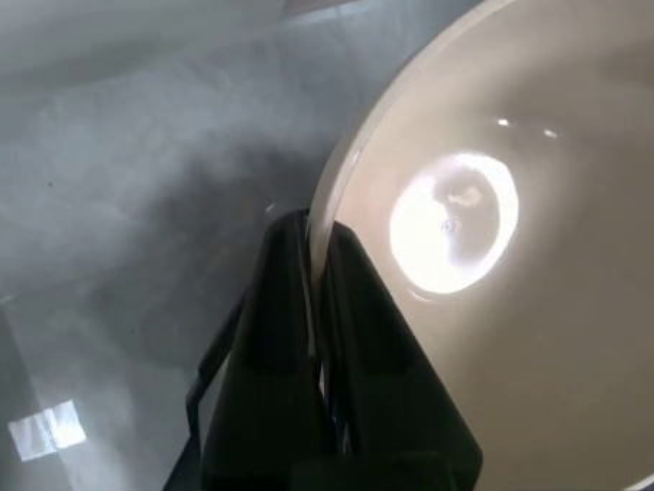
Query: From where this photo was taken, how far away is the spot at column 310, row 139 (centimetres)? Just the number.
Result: 66.8
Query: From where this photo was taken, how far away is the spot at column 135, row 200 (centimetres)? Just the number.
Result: 62.2
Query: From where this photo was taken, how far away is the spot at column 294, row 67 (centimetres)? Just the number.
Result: 64.4
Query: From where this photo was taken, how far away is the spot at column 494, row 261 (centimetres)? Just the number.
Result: 17.7
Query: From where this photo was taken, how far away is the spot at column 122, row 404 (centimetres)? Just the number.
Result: 67.5
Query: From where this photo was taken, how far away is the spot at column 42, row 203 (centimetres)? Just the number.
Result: 59.1
